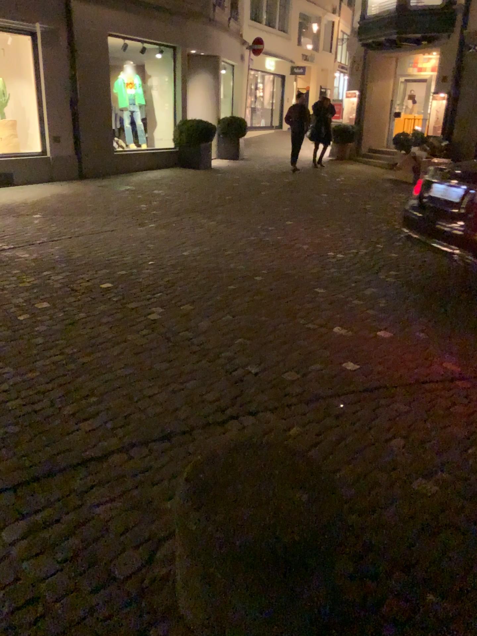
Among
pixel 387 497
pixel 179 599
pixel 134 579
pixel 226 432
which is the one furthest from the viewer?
pixel 226 432

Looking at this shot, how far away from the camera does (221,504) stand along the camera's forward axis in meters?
1.46

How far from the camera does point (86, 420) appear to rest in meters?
2.58

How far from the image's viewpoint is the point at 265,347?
3.43m

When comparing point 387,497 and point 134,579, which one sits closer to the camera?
point 134,579

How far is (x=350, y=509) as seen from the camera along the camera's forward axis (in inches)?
78.4

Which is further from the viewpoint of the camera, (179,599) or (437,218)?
(437,218)

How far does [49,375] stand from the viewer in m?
2.98

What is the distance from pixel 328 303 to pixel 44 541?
115 inches

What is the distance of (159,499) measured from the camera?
2.07m

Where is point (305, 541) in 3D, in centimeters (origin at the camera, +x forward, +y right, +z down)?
(140, 18, 62)

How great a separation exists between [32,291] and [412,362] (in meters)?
2.96

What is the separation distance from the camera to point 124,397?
9.15ft

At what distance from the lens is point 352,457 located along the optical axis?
7.73 ft

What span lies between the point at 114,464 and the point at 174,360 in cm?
103

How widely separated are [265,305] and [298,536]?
283 cm

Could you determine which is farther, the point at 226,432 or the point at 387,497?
the point at 226,432

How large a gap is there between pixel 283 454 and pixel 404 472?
32.8 inches

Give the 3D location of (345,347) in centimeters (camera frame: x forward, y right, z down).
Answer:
(348, 72, 24)

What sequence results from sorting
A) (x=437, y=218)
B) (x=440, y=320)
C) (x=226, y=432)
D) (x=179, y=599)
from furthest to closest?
1. (x=437, y=218)
2. (x=440, y=320)
3. (x=226, y=432)
4. (x=179, y=599)

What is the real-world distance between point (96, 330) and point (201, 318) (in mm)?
749

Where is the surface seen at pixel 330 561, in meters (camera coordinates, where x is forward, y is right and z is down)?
(1.52, 0.27, 0.72)

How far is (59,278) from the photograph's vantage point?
453 cm
